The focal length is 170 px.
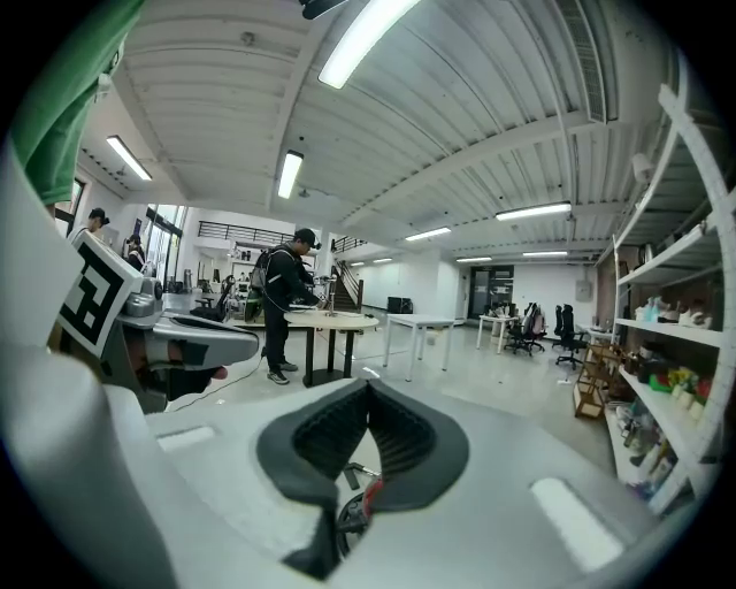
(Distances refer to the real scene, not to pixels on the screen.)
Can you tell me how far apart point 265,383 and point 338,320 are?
1.064 meters

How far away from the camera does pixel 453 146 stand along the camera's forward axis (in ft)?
5.264

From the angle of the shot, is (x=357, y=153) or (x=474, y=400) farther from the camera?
(x=357, y=153)

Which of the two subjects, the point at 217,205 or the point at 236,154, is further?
the point at 217,205

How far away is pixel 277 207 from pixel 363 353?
3822 millimetres

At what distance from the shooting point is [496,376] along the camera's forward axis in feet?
6.781

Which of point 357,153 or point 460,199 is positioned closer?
point 357,153

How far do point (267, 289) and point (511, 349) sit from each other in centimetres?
500.1

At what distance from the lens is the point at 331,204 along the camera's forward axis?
349.3cm

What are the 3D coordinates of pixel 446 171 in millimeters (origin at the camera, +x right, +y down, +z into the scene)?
(1004, -1582, 1841)

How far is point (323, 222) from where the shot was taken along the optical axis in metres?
4.274

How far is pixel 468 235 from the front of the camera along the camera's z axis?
13.722 feet

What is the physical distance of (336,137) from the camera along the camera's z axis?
1673 millimetres

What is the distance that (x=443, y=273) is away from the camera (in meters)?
5.275

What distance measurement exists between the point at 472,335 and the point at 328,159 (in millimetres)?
5741

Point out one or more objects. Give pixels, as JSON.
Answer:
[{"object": "vacuum", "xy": [358, 503]}]

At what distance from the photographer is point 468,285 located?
5.340 m

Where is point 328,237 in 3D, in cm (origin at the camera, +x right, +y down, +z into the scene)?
(-106.7, -150.5, 436.1)
